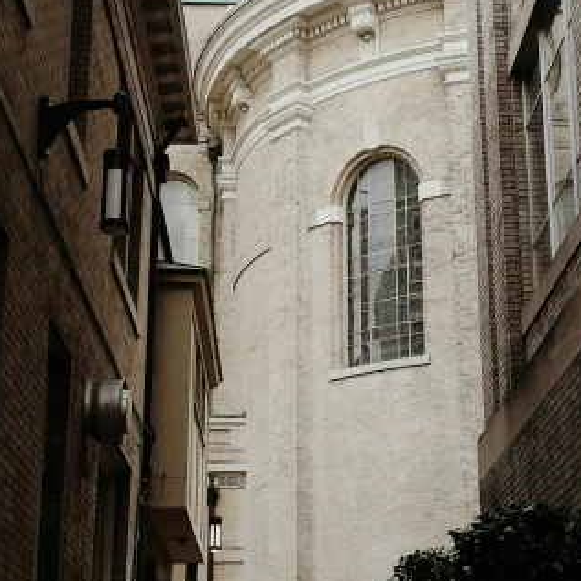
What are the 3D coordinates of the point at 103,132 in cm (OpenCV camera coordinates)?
(-179, -151, 1409)

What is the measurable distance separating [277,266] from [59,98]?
824 inches

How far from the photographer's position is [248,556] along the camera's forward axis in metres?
31.9

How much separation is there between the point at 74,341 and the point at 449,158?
19162mm

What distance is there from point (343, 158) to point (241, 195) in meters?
4.74

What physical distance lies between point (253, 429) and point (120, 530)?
57.2 feet

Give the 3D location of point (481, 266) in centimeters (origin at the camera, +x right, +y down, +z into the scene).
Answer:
(220, -27, 1679)

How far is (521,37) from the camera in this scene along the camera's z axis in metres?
14.5

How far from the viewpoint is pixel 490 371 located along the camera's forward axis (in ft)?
52.0

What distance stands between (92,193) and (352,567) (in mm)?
17711

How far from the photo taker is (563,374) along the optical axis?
466 inches

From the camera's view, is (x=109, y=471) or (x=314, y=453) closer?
(x=109, y=471)

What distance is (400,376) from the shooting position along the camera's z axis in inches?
1172

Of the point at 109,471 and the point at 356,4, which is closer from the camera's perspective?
the point at 109,471

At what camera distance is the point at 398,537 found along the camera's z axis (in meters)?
28.9

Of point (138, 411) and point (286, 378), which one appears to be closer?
point (138, 411)

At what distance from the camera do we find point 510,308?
576 inches

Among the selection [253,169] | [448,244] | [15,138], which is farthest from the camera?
[253,169]

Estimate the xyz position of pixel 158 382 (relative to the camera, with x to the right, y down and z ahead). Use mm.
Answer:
(-1617, 1124, 18054)

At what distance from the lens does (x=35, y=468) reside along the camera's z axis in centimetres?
1030

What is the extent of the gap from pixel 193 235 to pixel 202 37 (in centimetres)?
694

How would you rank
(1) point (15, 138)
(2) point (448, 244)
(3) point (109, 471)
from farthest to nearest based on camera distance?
(2) point (448, 244)
(3) point (109, 471)
(1) point (15, 138)

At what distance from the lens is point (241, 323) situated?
115ft
